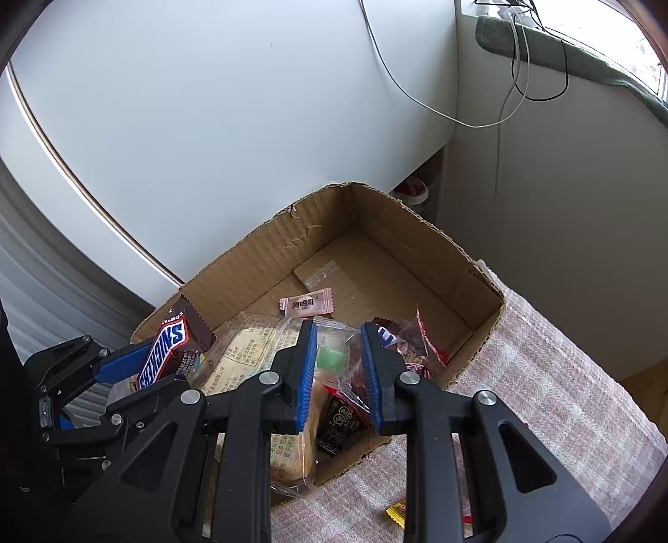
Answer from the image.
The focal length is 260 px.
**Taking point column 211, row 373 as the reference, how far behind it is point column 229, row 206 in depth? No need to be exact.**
about 5 inches

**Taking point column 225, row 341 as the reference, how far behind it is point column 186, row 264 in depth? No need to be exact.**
about 4 inches

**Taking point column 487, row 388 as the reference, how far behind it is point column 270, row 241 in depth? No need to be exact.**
about 2 inches

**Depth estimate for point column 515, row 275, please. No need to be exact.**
about 24 inches

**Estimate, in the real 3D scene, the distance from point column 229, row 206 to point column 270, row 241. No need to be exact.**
about 3 inches

